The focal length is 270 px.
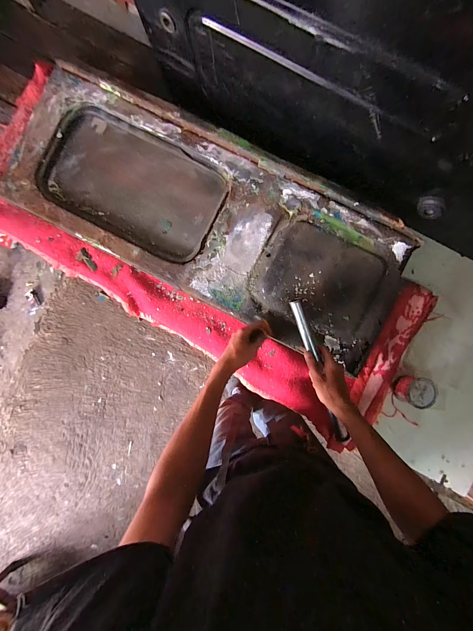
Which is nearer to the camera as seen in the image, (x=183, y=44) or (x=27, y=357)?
(x=183, y=44)

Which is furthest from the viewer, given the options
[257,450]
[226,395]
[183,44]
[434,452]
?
[226,395]

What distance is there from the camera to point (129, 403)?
1369 millimetres

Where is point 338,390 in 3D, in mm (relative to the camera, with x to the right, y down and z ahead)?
(198, 146, 506)

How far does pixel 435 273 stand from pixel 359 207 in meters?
0.274

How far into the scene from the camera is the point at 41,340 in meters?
1.402

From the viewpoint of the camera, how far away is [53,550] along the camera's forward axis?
51.62 inches

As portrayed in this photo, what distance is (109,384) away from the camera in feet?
4.510

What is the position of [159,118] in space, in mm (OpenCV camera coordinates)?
(-185, -471, 675)

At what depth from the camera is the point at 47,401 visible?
1386 mm

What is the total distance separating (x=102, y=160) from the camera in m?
0.705

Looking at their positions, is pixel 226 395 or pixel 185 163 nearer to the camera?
pixel 185 163

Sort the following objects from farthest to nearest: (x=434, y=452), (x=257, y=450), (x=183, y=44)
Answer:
(x=434, y=452) → (x=183, y=44) → (x=257, y=450)

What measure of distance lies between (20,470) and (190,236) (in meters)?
1.563

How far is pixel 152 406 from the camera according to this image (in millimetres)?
1361

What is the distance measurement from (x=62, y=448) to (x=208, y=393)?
133.7 cm

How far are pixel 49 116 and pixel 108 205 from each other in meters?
0.255

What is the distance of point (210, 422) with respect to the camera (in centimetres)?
47.0

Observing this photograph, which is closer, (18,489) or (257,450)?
(257,450)

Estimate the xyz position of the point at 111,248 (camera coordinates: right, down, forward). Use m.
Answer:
(-0.309, -0.163, 0.678)

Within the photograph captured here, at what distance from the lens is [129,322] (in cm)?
140.5

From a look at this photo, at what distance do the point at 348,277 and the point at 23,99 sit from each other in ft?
3.223

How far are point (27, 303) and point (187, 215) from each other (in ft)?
4.408
